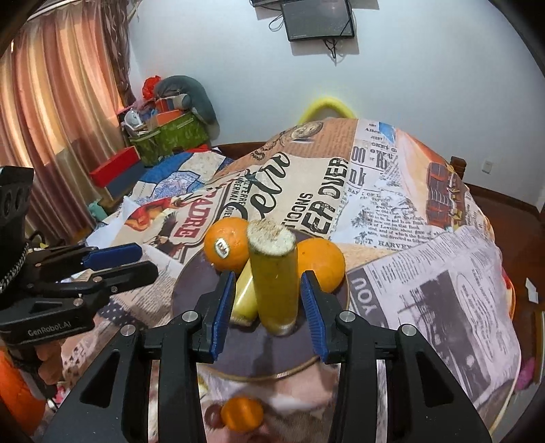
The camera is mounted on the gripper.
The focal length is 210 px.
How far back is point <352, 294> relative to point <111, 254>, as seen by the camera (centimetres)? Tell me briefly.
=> Roughly 5.1 centimetres.
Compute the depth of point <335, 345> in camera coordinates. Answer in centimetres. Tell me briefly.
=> About 6.6 centimetres from the camera.
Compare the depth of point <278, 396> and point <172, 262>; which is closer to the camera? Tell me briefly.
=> The nearer one is point <278, 396>.
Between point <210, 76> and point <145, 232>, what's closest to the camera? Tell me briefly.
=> The closer one is point <145, 232>.
